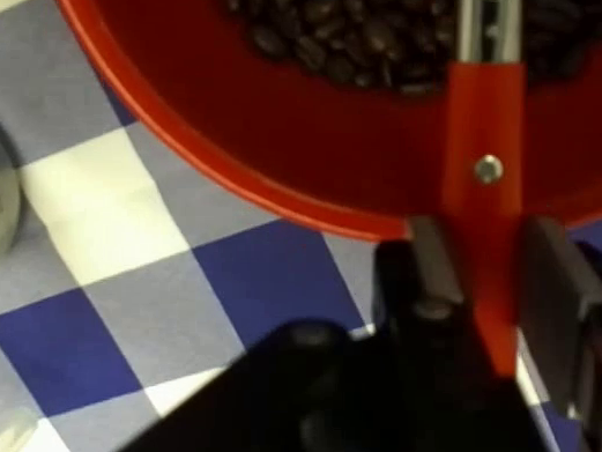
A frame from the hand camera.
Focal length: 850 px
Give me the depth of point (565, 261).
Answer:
0.148 metres
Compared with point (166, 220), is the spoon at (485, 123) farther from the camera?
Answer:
no
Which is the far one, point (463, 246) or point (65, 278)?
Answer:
point (65, 278)
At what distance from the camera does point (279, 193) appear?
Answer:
0.191 metres
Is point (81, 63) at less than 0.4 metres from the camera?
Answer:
yes
